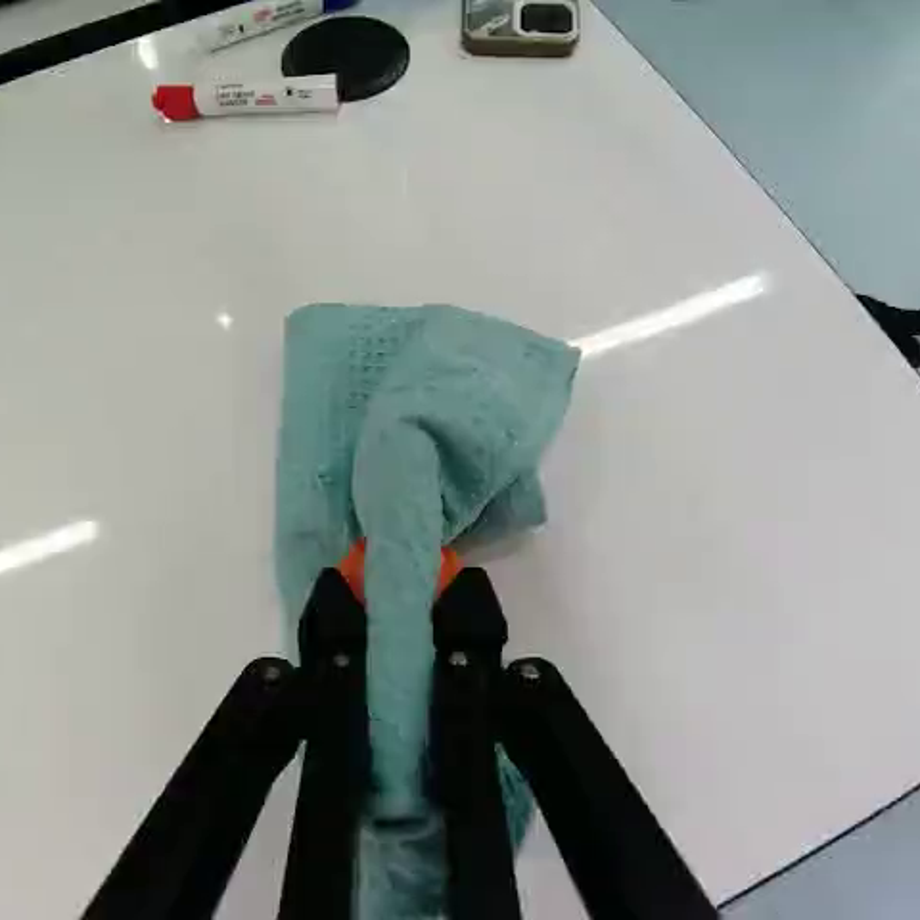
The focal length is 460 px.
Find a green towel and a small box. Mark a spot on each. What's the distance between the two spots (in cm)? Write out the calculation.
Green towel: pixel (447, 393), depth ≈ 14.9 cm
Small box: pixel (520, 22), depth ≈ 30.5 cm
Difference in the image plane ≈ 29.1 cm
Depth difference = 30.5 − 14.9 = 15.6 cm
Straight-line distance = √(difference in the image plane² + depth difference²) = √(29.1² + 15.6²) = 33.0 cm
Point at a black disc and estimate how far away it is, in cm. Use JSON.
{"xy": [361, 54], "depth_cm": 31.1}
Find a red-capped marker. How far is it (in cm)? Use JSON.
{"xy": [246, 100], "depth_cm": 29.2}
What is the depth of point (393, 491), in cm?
13.2
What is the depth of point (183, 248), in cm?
26.9
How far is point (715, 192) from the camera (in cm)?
27.2
